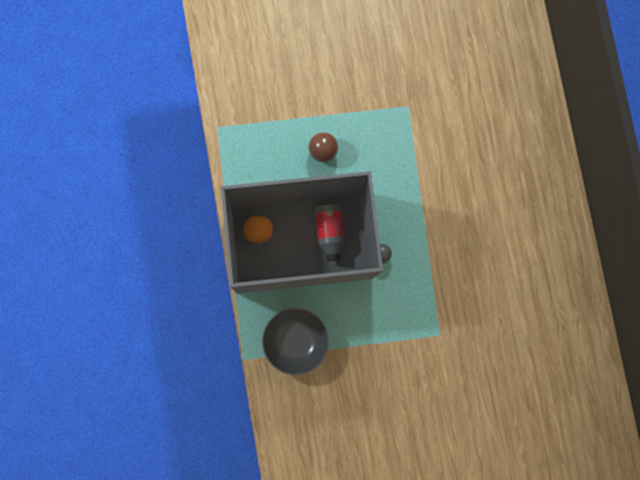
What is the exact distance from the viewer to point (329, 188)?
5.823 feet

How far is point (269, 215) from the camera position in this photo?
187.0cm

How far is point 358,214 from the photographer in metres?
1.878

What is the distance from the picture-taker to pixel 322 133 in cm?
184.5

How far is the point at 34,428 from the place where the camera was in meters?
2.409

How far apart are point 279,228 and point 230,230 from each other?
0.546 ft

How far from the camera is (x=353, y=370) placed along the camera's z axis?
1839mm

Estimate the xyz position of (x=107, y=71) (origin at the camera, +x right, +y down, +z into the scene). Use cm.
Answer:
(-64.4, -51.1, 254.5)

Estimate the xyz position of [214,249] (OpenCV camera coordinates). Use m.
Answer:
(-0.313, 0.028, 2.491)

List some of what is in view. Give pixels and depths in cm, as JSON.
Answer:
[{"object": "bottle", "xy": [330, 230], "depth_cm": 181.4}]

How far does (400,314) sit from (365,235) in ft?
0.630

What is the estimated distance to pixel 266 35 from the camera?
1924 millimetres

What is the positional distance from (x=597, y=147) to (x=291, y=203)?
672mm

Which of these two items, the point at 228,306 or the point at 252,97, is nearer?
the point at 252,97

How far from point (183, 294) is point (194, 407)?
32.9 centimetres

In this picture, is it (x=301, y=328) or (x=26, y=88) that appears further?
(x=26, y=88)

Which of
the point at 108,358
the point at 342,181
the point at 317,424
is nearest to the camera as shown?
the point at 342,181

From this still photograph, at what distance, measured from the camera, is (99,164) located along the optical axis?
250.9 centimetres
